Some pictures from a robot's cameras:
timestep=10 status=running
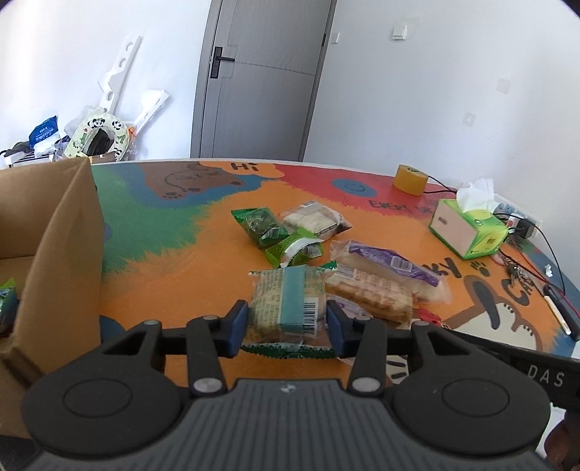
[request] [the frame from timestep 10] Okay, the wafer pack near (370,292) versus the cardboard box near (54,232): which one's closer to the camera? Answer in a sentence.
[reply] Comparing the wafer pack near (370,292) with the cardboard box near (54,232), the nearer to the camera is the cardboard box.
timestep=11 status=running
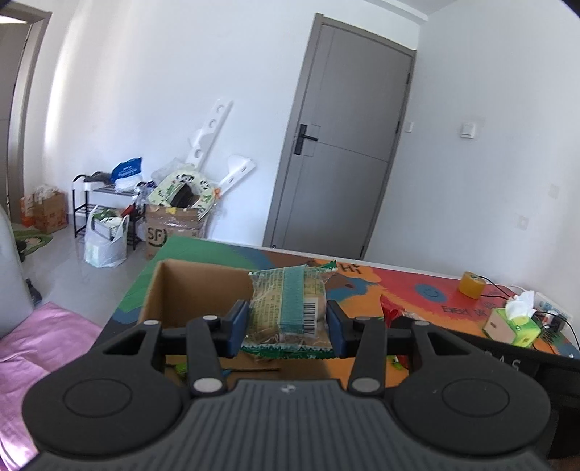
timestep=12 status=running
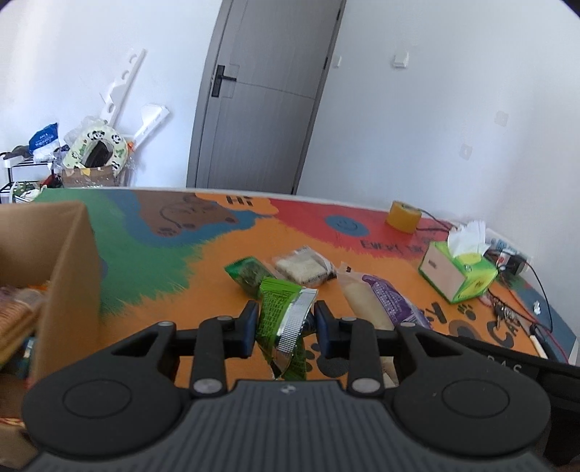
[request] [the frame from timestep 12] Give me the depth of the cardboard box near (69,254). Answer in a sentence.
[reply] Seen from the camera, the cardboard box near (69,254) lies at a depth of 13.4 cm.
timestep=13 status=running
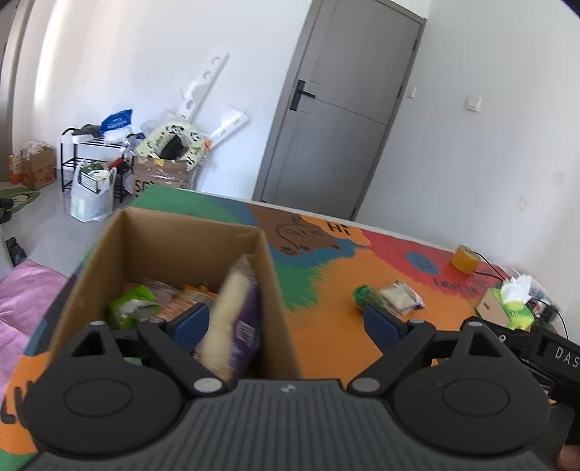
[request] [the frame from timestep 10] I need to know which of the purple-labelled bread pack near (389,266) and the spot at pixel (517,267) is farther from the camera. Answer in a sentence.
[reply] From the camera's viewpoint, the farther of the purple-labelled bread pack near (389,266) and the spot at pixel (517,267) is the spot at pixel (517,267).
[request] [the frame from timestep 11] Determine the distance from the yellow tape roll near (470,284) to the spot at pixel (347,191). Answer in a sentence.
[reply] The yellow tape roll near (470,284) and the spot at pixel (347,191) are 148.5 cm apart.
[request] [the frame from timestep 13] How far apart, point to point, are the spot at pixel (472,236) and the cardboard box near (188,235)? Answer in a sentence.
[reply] From the spot at pixel (472,236) to the cardboard box near (188,235) it is 116.4 cm.
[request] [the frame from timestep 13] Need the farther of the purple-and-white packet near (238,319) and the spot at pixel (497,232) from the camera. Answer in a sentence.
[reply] As for the purple-and-white packet near (238,319) and the spot at pixel (497,232), the farther away is the spot at pixel (497,232).
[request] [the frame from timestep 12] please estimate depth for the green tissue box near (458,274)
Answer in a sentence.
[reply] The green tissue box near (458,274) lies at roughly 34.6 cm from the camera.
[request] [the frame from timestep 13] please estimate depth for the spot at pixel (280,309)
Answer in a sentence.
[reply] The distance from the camera to the spot at pixel (280,309) is 19.0 cm.
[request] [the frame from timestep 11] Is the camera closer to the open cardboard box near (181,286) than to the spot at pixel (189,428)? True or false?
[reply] false
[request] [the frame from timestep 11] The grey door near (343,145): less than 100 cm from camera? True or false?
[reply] false
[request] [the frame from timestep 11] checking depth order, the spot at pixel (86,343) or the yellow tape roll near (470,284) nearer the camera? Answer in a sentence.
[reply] Of the yellow tape roll near (470,284) and the spot at pixel (86,343), the one nearer the lens is the spot at pixel (86,343).
